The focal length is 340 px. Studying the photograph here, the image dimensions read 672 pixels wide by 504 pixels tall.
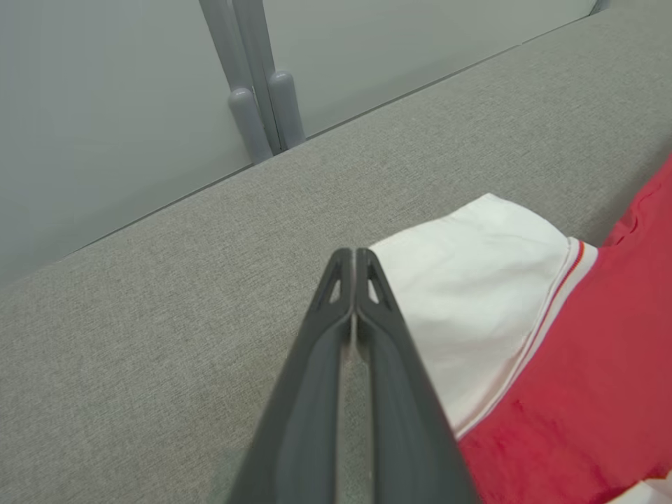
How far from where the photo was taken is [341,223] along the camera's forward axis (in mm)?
252

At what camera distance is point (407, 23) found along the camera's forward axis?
570 mm

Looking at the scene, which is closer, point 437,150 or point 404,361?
point 404,361

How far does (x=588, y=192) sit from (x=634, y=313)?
98 millimetres

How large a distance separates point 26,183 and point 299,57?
0.418m

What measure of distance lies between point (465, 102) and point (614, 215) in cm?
16.2

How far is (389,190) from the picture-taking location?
266 millimetres

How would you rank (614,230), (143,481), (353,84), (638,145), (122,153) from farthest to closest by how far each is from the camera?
(353,84) → (122,153) → (638,145) → (614,230) → (143,481)

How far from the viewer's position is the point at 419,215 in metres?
0.252

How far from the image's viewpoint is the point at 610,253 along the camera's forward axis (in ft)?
0.737

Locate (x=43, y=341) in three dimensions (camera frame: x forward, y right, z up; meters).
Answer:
(0.225, -0.194, -0.059)

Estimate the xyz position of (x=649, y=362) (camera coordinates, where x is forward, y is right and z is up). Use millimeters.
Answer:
(201, 193, -68)

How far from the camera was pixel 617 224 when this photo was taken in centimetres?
23.9

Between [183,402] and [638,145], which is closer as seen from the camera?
[183,402]

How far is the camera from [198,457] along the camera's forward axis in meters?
0.188

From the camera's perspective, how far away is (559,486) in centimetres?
17.3

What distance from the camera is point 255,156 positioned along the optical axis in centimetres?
60.3

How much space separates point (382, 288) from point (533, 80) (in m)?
0.356

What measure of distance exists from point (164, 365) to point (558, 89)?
41.1 centimetres

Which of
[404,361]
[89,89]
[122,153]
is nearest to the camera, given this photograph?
[404,361]

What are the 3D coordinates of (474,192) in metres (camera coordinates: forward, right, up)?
(0.260, 0.107, 0.046)

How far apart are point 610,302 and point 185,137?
55.1 cm

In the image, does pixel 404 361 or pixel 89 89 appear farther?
pixel 89 89
